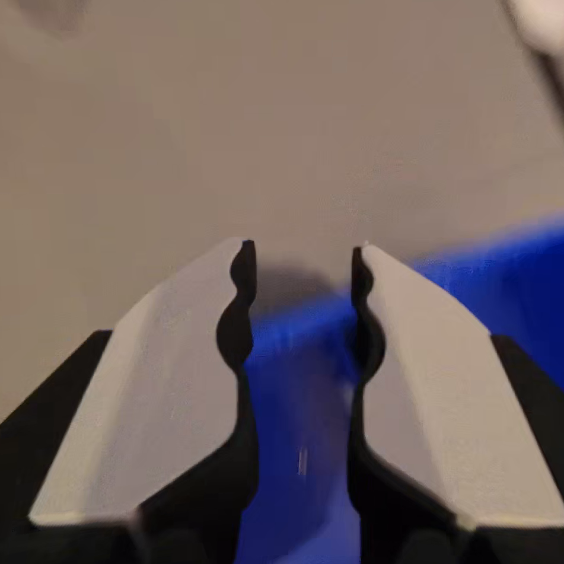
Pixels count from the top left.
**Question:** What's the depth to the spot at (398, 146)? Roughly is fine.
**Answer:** 0.35 m

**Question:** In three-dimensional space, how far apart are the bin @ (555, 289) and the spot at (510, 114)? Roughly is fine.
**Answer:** 0.15 m

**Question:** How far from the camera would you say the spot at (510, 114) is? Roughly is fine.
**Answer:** 0.37 m

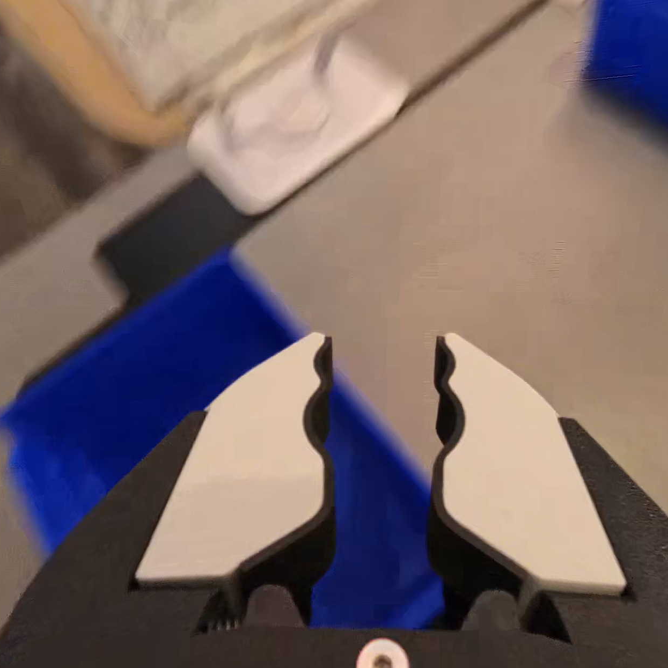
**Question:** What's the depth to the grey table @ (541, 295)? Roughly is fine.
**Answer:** 0.37 m

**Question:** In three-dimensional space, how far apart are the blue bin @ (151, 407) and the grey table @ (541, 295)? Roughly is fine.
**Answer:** 0.37 m

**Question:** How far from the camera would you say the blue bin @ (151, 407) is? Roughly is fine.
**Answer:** 0.42 m

